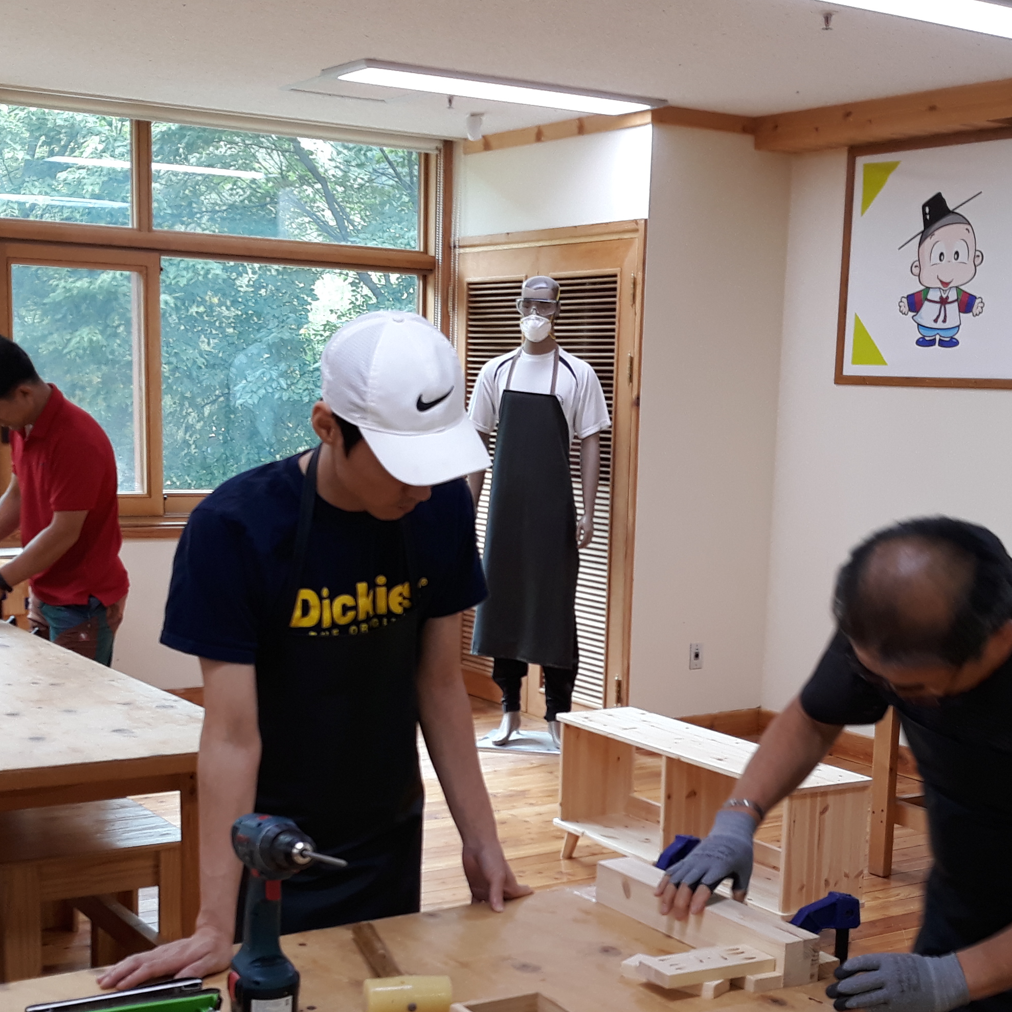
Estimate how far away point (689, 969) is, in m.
2.115
